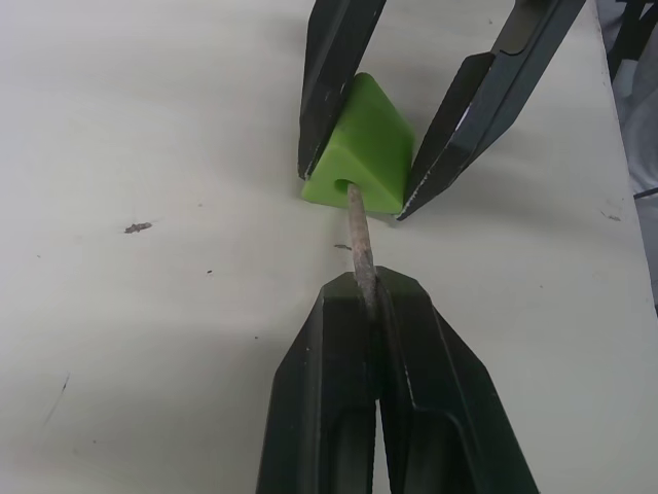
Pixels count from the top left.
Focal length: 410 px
### Which is at a greater distance from the camera, the spot at (320,311) or the spot at (515,47)?
1. the spot at (320,311)
2. the spot at (515,47)
2

### What depth would a depth sensor at the camera report for the spot at (475,394)?
1. 0.035 m
2. 0.109 m
3. 0.062 m
4. 0.020 m
3

### How far into the scene is the spot at (57,386), counting from the camera?
1. 0.093 m
2. 0.131 m
3. 0.066 m
1

### Which is nearest the camera out of the spot at (402,333) and the spot at (208,313)?
1. the spot at (402,333)
2. the spot at (208,313)
1

